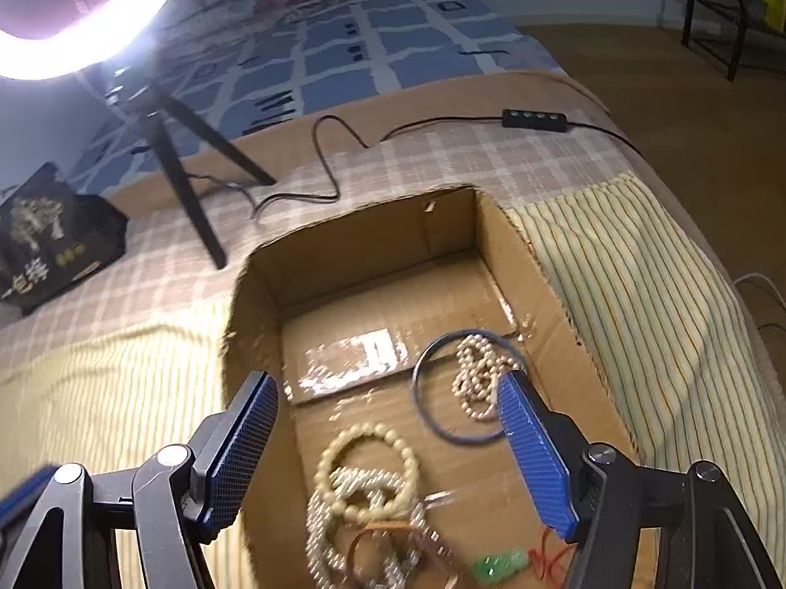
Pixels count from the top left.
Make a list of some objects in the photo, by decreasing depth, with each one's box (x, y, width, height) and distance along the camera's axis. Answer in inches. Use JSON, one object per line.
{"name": "black inline remote", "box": [501, 109, 73, 23], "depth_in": 14.1}
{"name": "black tripod", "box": [127, 82, 150, 187], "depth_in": 10.6}
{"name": "white pearl necklace", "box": [452, 334, 68, 88], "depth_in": 8.7}
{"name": "white pearl necklace", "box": [314, 422, 105, 103], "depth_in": 7.3}
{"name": "green jade pendant", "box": [470, 550, 59, 36], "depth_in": 6.1}

